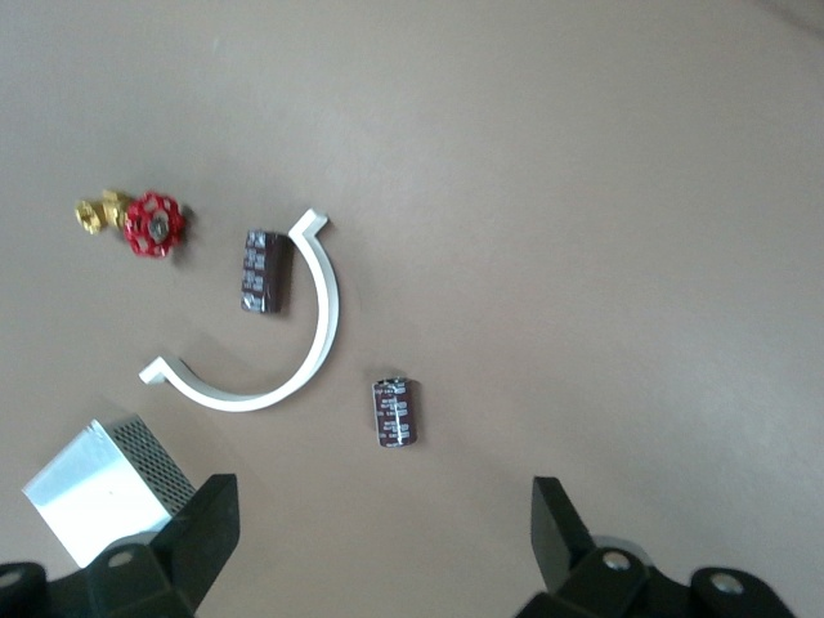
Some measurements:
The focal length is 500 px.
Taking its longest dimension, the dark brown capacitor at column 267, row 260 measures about 6cm.
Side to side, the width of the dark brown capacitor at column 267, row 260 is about 3cm.
